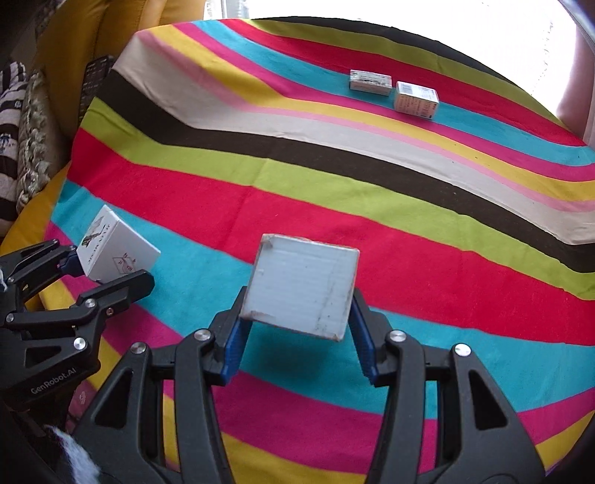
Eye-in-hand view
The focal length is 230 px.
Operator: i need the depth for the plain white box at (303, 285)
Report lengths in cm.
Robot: About 9.7 centimeters.
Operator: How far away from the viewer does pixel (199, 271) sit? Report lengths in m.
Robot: That's 0.136 meters.
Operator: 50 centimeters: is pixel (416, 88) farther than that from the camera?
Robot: No.
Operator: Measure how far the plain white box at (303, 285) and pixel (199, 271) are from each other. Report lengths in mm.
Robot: Looks like 76 millimeters.
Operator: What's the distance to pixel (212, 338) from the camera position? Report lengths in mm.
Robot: Roughly 77 millimeters.
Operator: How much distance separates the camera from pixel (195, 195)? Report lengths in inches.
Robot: Looks like 6.9 inches.
